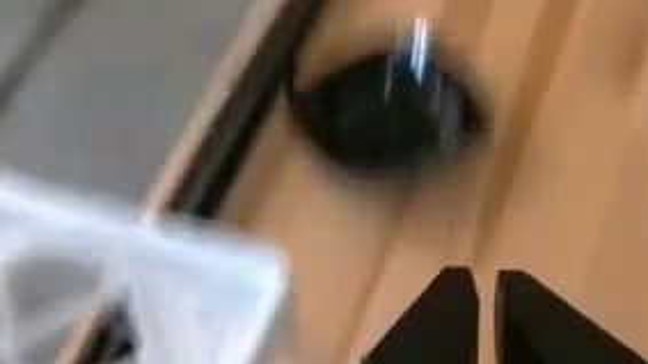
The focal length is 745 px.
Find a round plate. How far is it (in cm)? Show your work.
Pixel: (385, 109)
Opposite edges: (319, 148), (458, 77)
Span in pixels = sqrt((458 - 319)^2 + (148 - 77)^2) = 156 px
Actual span ≈ 7.7 cm
Distance = focal length * actual span / span in pixels = 745 * 7.7 / 156 = 36.8 cm
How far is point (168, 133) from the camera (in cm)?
162.4
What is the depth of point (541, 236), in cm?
33.8
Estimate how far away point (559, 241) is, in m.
0.335
